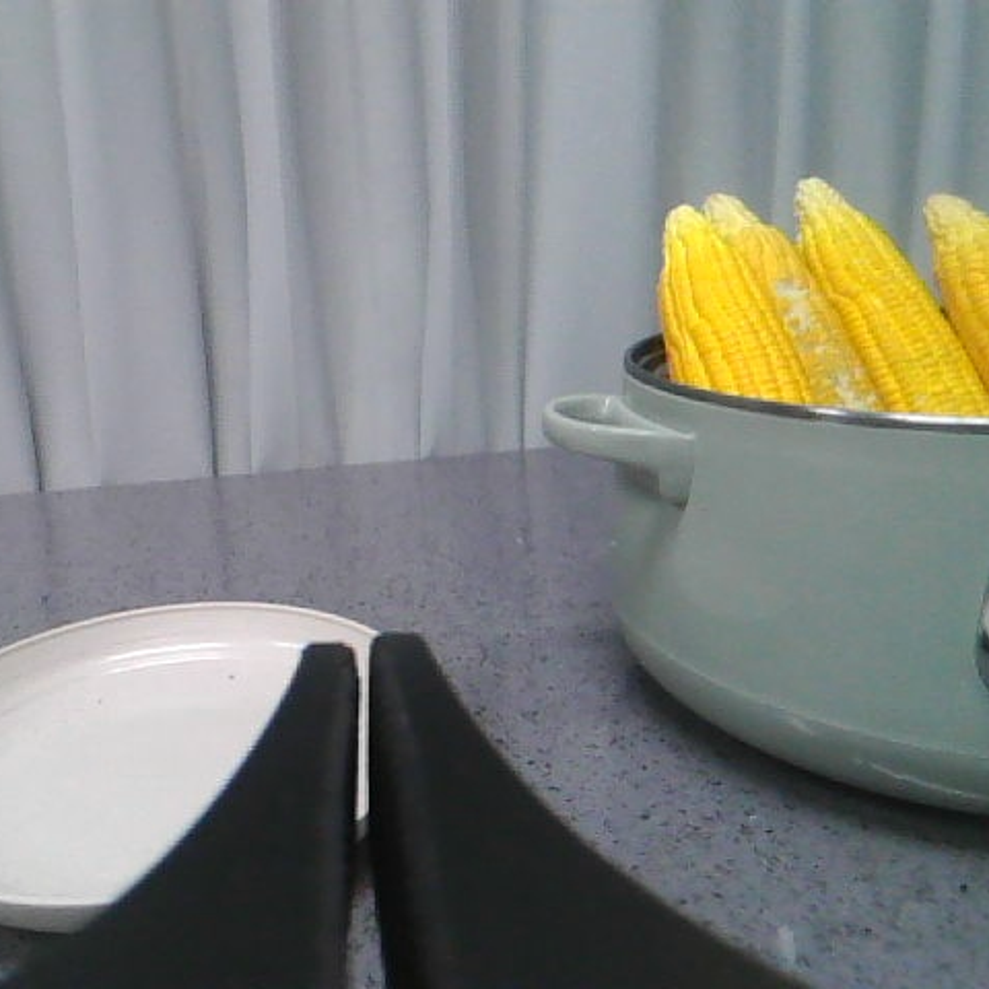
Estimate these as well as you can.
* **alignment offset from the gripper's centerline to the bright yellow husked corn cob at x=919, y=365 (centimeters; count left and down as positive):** (-23.7, 5.2)
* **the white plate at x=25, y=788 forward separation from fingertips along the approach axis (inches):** 7.7
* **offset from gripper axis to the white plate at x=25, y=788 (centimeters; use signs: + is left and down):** (11.5, 17.2)
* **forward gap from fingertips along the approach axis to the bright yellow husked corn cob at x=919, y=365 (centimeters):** 30.7
